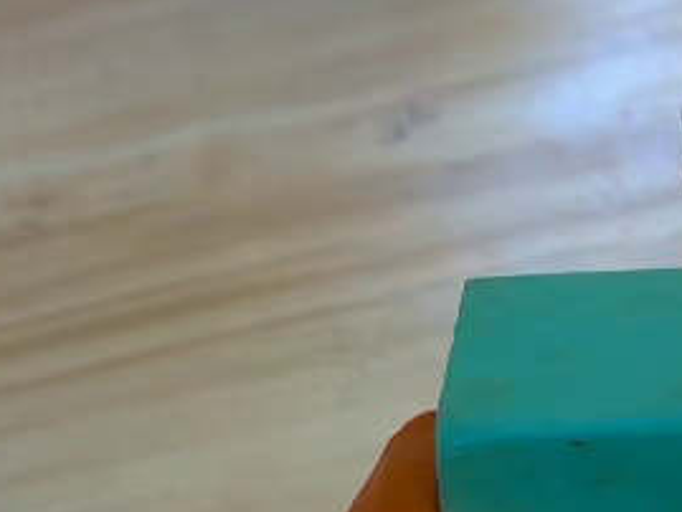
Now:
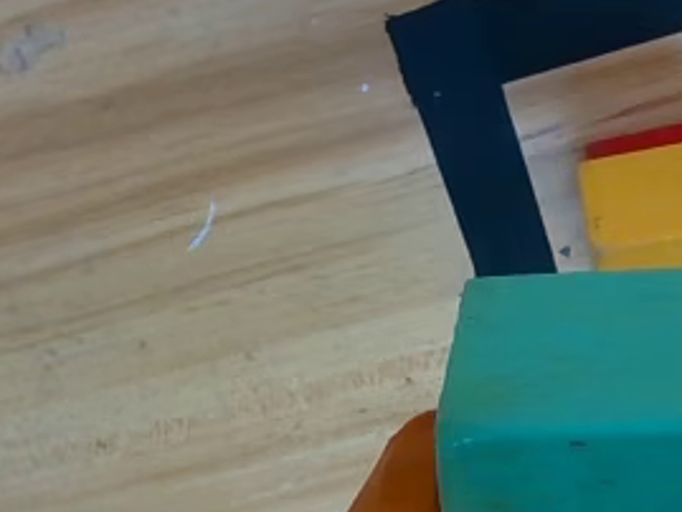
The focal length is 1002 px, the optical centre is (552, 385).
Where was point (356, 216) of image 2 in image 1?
[630, 266]
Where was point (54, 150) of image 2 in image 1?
[405, 203]
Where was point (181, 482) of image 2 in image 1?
hidden
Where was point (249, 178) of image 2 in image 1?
[554, 232]
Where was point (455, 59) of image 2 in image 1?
out of view
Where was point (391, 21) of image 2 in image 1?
out of view
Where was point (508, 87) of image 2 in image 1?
out of view
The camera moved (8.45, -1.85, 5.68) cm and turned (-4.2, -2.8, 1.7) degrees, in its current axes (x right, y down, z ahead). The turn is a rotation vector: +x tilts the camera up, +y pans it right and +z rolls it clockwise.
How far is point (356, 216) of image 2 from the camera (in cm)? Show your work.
Match in image 1: (630, 266)
Lens distortion: small
Corrected for the turn = (630, 266) rotated by (4.2, 2.8, -1.7) degrees = (676, 187)
Parallax in x = 676 − 356 = 320 px
Pixels from centre = 676 − 552 = 124 px
Depth = (focal length × move right − pixels from centre × move ahead) ÷ parallax = (1002 × 8.45 − 124 × 5.68) ÷ 320 = (8466.9 − 704.32) ÷ 320 = 7762.58 ÷ 320 = 24.3 cm
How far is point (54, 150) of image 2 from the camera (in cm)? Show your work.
Match in image 1: (405, 203)
Lens distortion: small
Corrected for the turn = (405, 203) rotated by (4.2, 2.8, -1.7) degrees = (446, 131)
Parallax in x = 446 − 54 = 392 px
Pixels from centre = 446 − 552 = -106 px
Depth = (focal length × move right − pixels from centre × move ahead) ÷ parallax = (1002 × 8.45 − (-106) × 5.68) ÷ 392 = (8466.9 − (-602.08)) ÷ 392 = 9068.98 ÷ 392 = 23.1 cm
